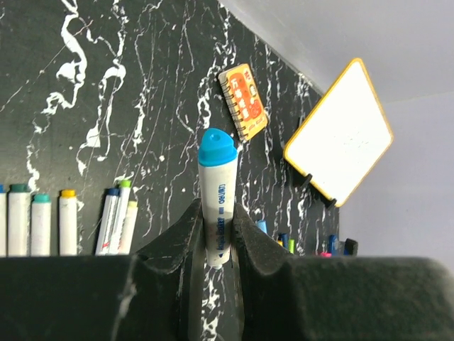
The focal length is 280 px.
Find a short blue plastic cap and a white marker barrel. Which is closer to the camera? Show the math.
Short blue plastic cap: at (216, 150), depth ≈ 9.4 cm
White marker barrel: at (40, 248), depth ≈ 21.3 cm
Depths: 9.4 < 21.3
Answer: short blue plastic cap
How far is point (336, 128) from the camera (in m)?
0.522
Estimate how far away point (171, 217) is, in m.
0.323
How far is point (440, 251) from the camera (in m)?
0.632
